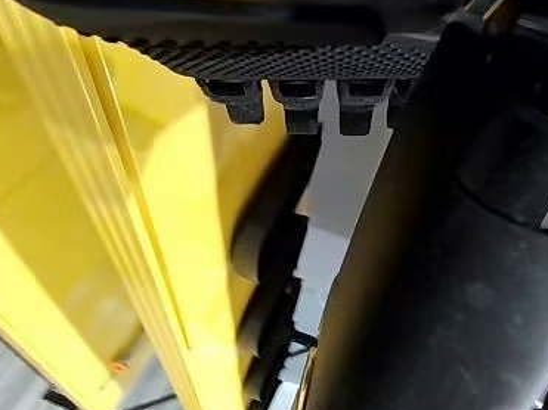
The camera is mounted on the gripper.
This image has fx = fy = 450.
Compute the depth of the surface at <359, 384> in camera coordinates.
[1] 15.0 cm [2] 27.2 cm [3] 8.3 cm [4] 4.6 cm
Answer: 3
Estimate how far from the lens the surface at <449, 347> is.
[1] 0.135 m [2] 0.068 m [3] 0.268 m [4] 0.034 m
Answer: 2
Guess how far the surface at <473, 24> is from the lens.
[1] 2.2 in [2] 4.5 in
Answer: 1
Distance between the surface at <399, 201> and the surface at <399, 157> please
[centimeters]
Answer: 0.7 cm
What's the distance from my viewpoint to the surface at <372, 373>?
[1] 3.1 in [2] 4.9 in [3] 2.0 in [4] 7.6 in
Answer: 1
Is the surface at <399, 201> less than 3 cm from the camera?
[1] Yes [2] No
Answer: 2
